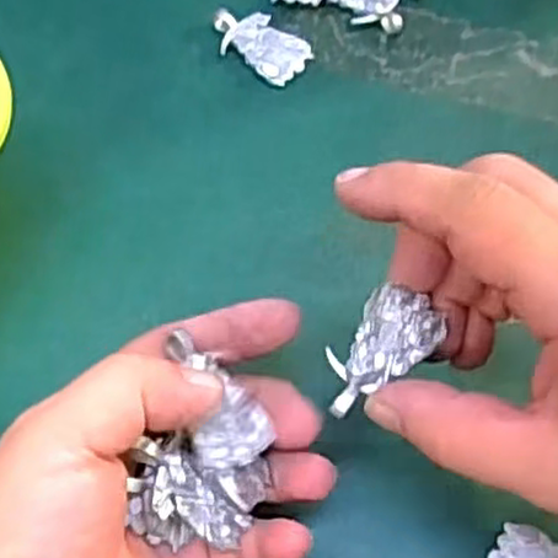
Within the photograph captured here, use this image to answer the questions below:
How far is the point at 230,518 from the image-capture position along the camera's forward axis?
25.4cm

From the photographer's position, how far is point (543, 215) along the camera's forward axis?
0.213 metres

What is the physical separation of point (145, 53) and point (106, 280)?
4.21 inches

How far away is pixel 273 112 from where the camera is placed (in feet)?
1.171

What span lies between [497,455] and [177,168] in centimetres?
17.8

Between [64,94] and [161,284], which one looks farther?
[64,94]

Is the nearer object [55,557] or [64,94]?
[55,557]

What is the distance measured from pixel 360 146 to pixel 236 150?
0.049 metres

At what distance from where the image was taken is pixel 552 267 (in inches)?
8.17

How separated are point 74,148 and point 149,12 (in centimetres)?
7.5

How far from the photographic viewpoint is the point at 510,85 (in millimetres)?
364

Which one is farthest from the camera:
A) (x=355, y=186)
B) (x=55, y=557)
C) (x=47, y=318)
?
(x=47, y=318)

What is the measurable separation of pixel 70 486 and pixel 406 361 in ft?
0.337

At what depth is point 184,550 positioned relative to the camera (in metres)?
0.256

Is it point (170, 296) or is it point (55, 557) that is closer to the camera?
point (55, 557)

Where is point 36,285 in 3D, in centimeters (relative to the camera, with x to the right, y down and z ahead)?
(-8.9, 0.3, 32.2)

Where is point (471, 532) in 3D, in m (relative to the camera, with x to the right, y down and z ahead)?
(0.062, 0.082, 0.280)

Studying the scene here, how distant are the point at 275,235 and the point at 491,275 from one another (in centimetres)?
13.0

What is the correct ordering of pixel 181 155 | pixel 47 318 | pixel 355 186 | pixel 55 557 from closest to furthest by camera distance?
pixel 55 557, pixel 355 186, pixel 47 318, pixel 181 155

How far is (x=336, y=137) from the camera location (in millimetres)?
351

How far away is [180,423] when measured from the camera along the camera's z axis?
227 mm

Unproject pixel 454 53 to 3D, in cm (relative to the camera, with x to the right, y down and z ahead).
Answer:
(7.3, -9.4, 37.3)

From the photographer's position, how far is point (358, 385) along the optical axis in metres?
0.253
